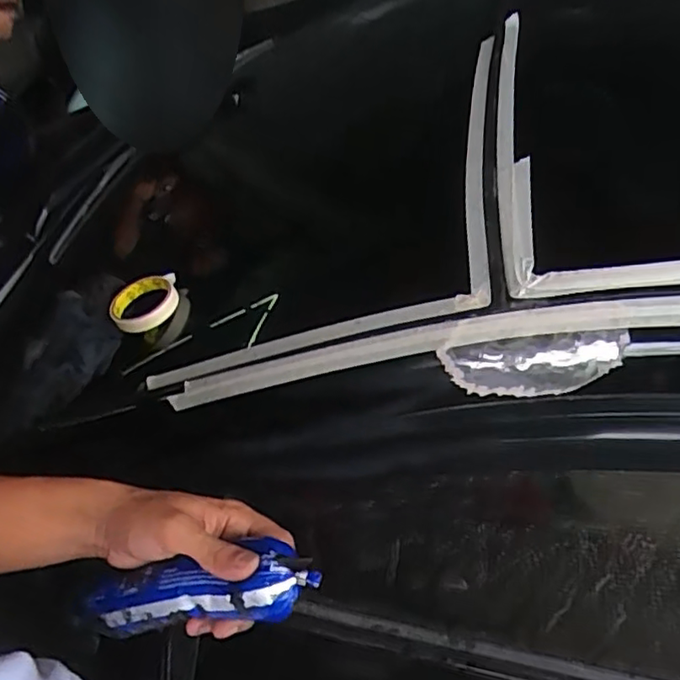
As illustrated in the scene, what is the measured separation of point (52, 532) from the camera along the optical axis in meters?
0.443

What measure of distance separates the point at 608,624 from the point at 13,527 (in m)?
0.604

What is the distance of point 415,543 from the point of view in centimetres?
68.9

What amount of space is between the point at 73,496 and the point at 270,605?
0.170 m

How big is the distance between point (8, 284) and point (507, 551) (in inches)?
39.02

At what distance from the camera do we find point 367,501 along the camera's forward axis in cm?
67.0

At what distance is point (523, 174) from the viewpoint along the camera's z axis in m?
0.676

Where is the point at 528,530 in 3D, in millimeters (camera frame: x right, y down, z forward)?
(193, 195, 632)

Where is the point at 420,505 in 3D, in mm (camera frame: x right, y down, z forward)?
(85, 175, 653)

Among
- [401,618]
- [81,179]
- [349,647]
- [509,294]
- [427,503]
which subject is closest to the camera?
[509,294]

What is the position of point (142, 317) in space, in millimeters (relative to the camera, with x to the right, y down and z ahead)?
(-247, -28, 774)

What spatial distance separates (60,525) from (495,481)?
15.25 inches

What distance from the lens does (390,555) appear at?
70.8 centimetres

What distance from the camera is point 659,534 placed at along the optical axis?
1.949 feet

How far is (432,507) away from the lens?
2.128ft

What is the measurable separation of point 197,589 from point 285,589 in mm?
68

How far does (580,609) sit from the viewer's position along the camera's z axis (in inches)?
26.50

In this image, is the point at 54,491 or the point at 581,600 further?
the point at 581,600

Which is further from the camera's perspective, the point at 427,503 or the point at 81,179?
the point at 81,179

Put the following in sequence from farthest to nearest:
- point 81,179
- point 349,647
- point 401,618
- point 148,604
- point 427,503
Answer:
point 81,179
point 349,647
point 401,618
point 427,503
point 148,604

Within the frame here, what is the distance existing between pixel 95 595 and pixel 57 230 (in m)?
0.925

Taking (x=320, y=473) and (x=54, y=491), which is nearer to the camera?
(x=54, y=491)

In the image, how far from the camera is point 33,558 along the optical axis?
1.454 ft
